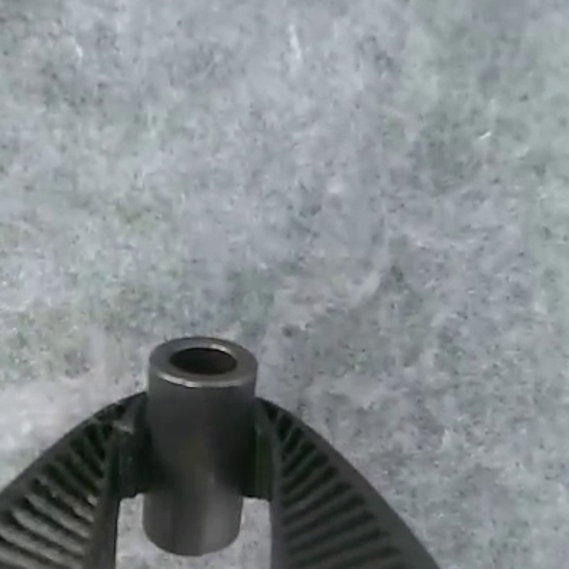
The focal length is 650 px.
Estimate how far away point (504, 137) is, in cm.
15.1
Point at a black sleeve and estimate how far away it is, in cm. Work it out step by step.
Position in the image: (200, 441)
Opposite edges: (198, 555), (201, 337)
Span in pixels = sqrt((201 - 198)^2 + (555 - 337)^2) = 218 px
Actual span: about 4.0 cm
Distance = focal length * actual span / span in pixels = 650 * 4.0 / 218 = 11.9 cm
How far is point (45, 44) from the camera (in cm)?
14.4
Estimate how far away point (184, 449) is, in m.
0.113
